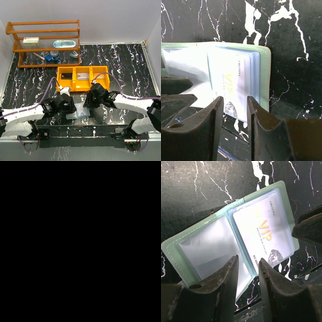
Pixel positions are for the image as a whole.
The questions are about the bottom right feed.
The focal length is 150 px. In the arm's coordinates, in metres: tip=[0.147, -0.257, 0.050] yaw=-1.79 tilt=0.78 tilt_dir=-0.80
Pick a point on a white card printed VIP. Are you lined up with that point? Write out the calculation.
White card printed VIP: at (263, 232)
Going straight down, the gripper lands at: (234, 250)
Error right in the image ≈ 0.035 m
Error up in the image ≈ 0.022 m
Image right, in the arm's axes = (cos(yaw), sin(yaw)) = (cos(-1.79), sin(-1.79)) = (-0.217, -0.976)
Image up, in the arm's axes = (-sin(yaw), cos(yaw)) = (0.976, -0.217)
Move = error right × image right + error up × image up = 0.035 × (-0.217, -0.976) + 0.022 × (0.976, -0.217) = (0.014, -0.039) m
Target = tip + move = (0.147, -0.257) + (0.014, -0.039) = (0.161, -0.296) m
Length of the move = √(0.014² + (-0.039)²) = 0.041 m
Lined up (within 0.02 m)? 0.041 ≥ 0.02, so no
